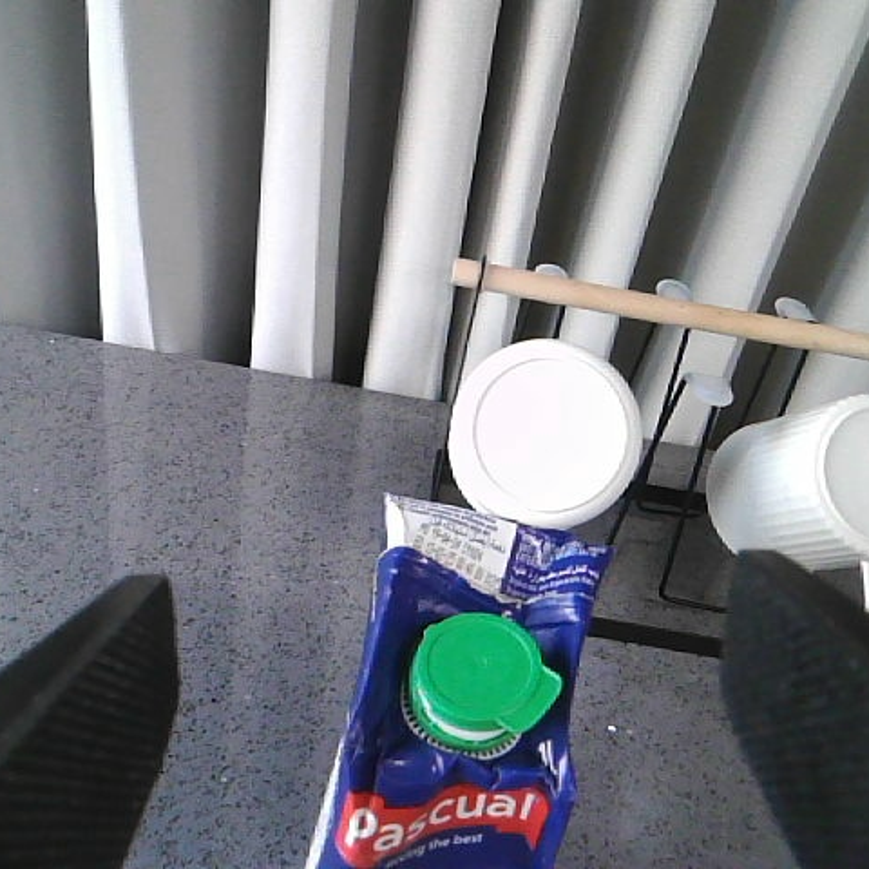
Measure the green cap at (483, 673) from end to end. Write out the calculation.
Real size ≈ 3.3 cm
Endpoints: (419, 719), (533, 639)
Size in the image = √((533 - 419)² + (719 - 639)²) = 139 px
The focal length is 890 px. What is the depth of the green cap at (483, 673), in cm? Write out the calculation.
Distance = focal length × real size / size in the image = 890 × 3.3 / 139 = 21.1 cm
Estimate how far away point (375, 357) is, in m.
0.634
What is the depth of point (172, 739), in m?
0.398
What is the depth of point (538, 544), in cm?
25.0
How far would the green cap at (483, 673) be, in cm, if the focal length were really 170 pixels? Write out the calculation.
Distance = focal length × real size / size in the image = 170 × 3.3 / 139 = 4.0 cm
